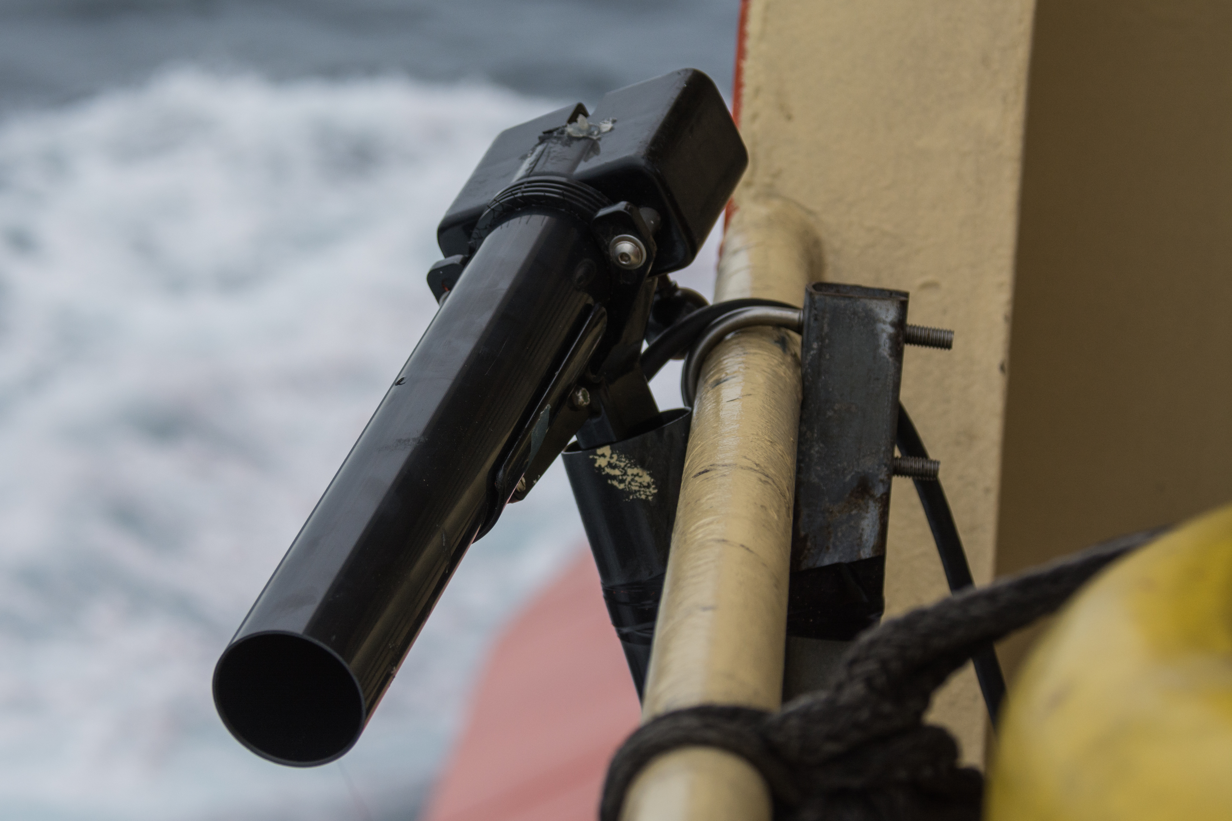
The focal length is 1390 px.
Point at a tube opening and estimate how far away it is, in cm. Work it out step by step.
Position in the image: (289, 699)
Opposite edges: (218, 660), (358, 738)
Size in pixels = sqrt((358 - 218)^2 + (738 - 660)^2) = 160 px
Real size ≈ 6.4 cm
Distance = focal length * real size / size in pixels = 1390 * 6.4 / 160 = 55.6 cm
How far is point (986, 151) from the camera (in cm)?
101.1
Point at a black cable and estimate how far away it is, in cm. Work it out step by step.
Position in the image: (950, 558)
Opposite edges: (901, 405), (994, 725)
Size in pixels = sqrt((994 - 901)^2 + (725 - 405)^2) = 333 px
Real size ≈ 18.6 cm
Distance = focal length * real size / size in pixels = 1390 * 18.6 / 333 = 77.6 cm
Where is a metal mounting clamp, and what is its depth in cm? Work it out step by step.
Position in the image: (722, 331)
Opposite edges: (680, 373), (789, 308)
Size in pixels = sqrt((789 - 680)^2 + (373 - 308)^2) = 127 px
Real size ≈ 6.8 cm
Distance = focal length * real size / size in pixels = 1390 * 6.8 / 127 = 74.4 cm
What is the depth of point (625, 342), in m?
0.721
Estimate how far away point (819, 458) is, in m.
0.706
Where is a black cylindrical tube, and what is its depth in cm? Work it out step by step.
Position in the image: (407, 497)
Opposite edges: (259, 754), (569, 217)
Size in pixels = sqrt((569 - 259)^2 + (754 - 217)^2) = 620 px
Real size ≈ 25.5 cm
Distance = focal length * real size / size in pixels = 1390 * 25.5 / 620 = 57.2 cm
